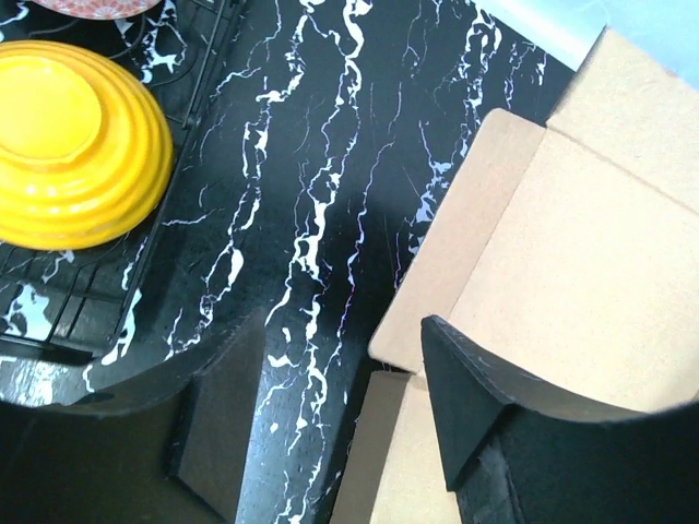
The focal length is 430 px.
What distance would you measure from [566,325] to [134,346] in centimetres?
26.9

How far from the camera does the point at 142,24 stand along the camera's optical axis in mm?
302

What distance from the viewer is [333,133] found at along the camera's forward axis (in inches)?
14.00

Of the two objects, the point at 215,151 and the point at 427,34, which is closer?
the point at 215,151

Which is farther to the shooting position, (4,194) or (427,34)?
(427,34)

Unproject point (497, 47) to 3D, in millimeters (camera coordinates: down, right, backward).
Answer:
(-229, 153, -441)

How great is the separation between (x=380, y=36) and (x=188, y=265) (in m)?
0.266

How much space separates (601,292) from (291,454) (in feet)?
0.774

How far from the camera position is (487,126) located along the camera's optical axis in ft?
0.660

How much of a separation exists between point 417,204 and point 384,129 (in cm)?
7.2

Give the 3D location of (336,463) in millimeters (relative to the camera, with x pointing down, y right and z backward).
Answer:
(152, -11, -326)

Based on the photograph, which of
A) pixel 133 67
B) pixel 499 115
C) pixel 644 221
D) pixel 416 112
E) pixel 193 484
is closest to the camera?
pixel 193 484

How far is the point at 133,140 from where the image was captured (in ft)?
0.780

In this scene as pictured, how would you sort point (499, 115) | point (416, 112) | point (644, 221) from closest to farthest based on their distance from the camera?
point (499, 115)
point (644, 221)
point (416, 112)

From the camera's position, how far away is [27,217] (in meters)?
0.222

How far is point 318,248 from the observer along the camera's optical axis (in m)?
0.339

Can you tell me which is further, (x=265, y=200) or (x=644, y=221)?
(x=265, y=200)

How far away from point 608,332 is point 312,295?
201 mm

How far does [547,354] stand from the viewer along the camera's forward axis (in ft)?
0.778

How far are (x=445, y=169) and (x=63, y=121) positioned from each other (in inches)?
11.72

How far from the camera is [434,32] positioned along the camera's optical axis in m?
0.410

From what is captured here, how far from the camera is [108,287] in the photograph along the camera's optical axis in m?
0.278

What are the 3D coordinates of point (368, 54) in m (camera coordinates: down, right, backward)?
(-0.189, 0.016, -0.378)
